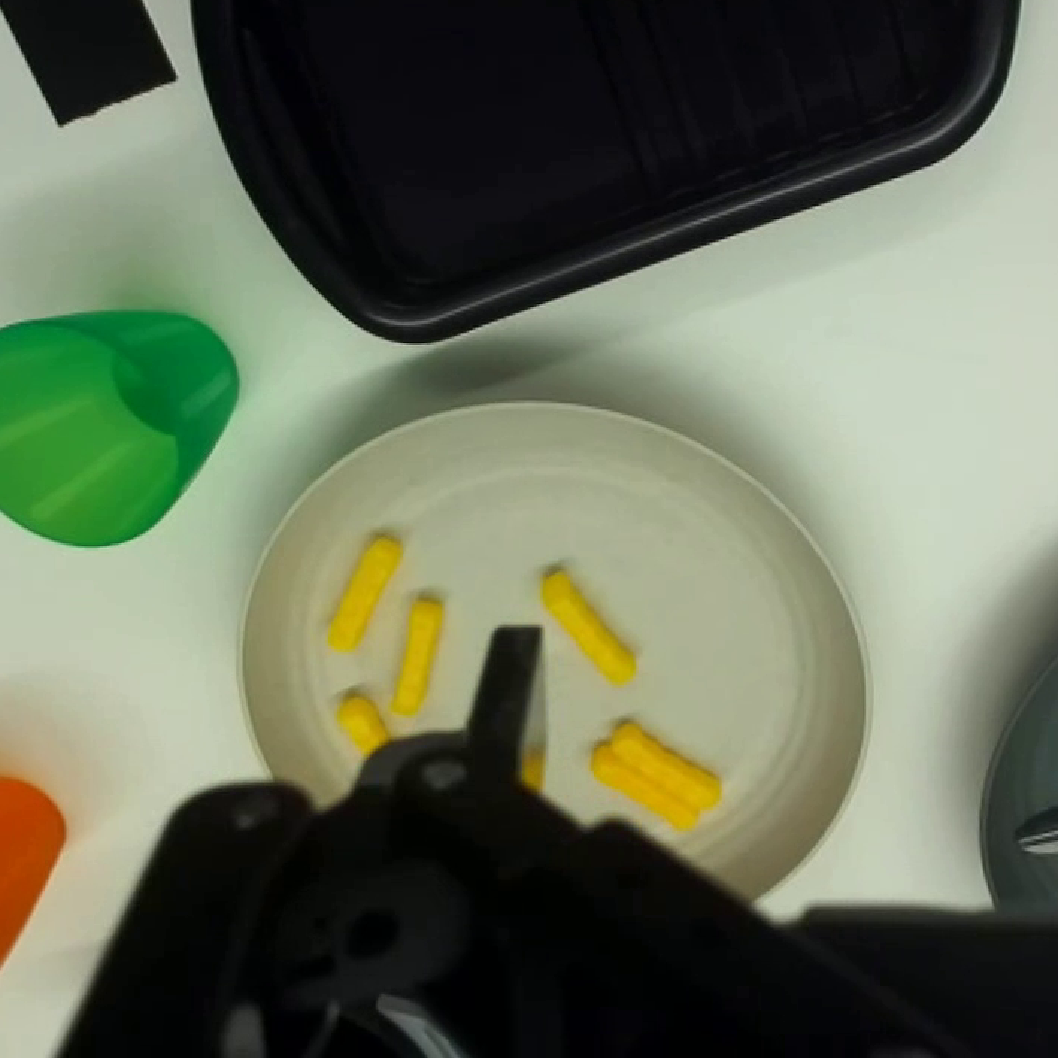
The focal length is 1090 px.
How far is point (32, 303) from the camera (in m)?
0.420
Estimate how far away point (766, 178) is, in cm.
35.6
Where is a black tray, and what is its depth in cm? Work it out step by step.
Location: (502, 138)
Edge pixels: (235, 162), (928, 162)
Apparent span = 928 − 235 = 693 px
True span ≈ 22.6 cm
Distance from the camera = focal length × true span ÷ apparent span = 1090 × 22.6 ÷ 693 = 35.5 cm
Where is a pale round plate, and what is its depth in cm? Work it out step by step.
Location: (515, 488)
Edge pixels: (262, 565), (866, 694)
Apparent span = √((866 − 262)² + (694 − 565)²) = 618 px
True span ≈ 23.9 cm
Distance from the camera = focal length × true span ÷ apparent span = 1090 × 23.9 ÷ 618 = 42.2 cm
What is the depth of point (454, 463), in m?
0.421
